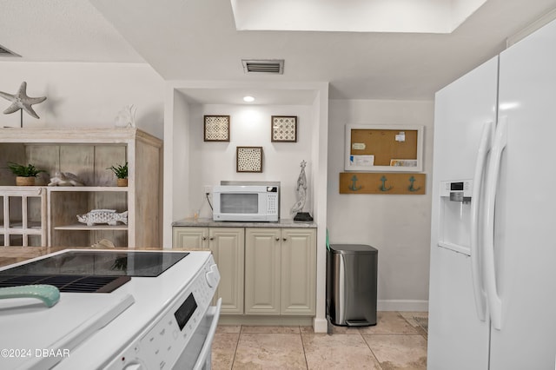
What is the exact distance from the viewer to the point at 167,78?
275 centimetres

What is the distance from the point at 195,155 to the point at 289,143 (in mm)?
997

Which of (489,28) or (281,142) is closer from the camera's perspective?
(489,28)

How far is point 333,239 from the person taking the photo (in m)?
3.32

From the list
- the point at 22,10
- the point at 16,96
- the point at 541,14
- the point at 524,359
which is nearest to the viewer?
the point at 524,359

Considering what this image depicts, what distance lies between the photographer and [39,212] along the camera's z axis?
2.90 meters

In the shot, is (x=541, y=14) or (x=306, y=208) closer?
(x=541, y=14)

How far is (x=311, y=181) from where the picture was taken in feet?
10.6

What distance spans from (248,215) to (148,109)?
1.50 metres

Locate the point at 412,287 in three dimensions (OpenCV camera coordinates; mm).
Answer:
(1430, 1088, 3326)

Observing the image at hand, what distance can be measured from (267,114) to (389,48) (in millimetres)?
1510

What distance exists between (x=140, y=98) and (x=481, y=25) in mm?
2889

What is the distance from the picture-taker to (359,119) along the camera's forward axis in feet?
10.9

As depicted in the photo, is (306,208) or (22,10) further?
(306,208)

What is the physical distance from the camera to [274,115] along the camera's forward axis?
3291 mm

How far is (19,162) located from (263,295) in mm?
2608

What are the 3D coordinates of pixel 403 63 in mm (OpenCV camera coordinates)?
(941, -909, 2340)

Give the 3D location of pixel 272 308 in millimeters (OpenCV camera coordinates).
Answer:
(-50, 1105, 2785)

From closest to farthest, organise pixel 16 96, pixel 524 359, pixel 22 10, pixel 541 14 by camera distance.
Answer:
1. pixel 524 359
2. pixel 541 14
3. pixel 22 10
4. pixel 16 96

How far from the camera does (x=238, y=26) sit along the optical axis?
6.08ft

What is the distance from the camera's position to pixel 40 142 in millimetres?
2561

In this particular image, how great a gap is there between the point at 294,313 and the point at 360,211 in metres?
1.26

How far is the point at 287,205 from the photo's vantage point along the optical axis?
331cm
